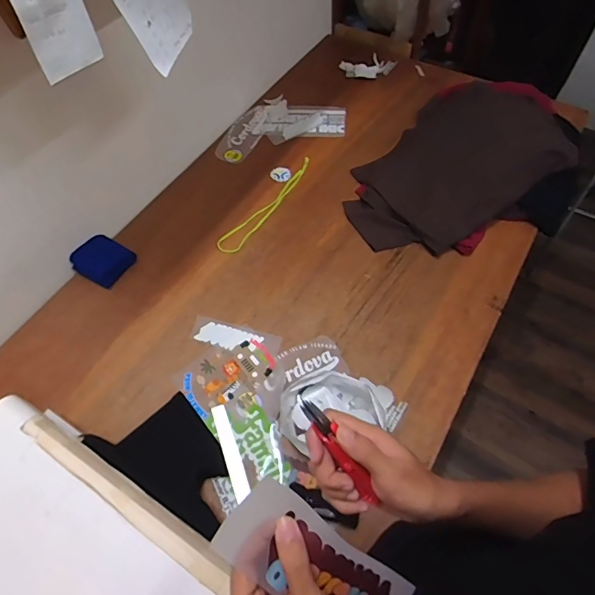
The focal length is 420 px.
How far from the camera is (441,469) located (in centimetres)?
147.5

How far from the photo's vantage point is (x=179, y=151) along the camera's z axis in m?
1.173

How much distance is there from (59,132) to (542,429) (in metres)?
1.822

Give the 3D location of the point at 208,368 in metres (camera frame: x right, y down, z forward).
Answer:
(-0.187, 0.150, 0.878)

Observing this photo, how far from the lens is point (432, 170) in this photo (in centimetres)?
109.6

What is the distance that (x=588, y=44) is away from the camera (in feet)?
6.576

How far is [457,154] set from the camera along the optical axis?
3.568ft

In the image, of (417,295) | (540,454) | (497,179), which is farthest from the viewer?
(540,454)

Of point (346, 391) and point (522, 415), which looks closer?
point (346, 391)

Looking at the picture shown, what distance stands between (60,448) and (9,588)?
0.177 m

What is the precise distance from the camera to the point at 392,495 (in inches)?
13.42

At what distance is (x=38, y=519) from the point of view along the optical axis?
58.7cm

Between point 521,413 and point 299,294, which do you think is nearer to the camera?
point 299,294

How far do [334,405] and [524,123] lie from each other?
81.4 centimetres

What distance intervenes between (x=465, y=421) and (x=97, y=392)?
1297 mm

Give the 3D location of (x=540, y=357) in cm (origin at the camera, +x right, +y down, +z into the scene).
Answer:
(103.3, 25.4, 178.4)

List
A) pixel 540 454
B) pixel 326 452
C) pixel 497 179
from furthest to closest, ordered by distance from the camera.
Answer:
pixel 540 454
pixel 497 179
pixel 326 452

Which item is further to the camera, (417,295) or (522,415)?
(522,415)

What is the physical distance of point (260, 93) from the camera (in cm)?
131.4

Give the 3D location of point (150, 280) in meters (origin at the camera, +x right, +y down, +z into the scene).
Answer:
(-0.352, -0.042, 1.001)

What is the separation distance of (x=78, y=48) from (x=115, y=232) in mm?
631

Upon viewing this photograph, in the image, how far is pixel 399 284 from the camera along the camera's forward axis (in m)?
0.968

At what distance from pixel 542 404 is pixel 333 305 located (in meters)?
1.148
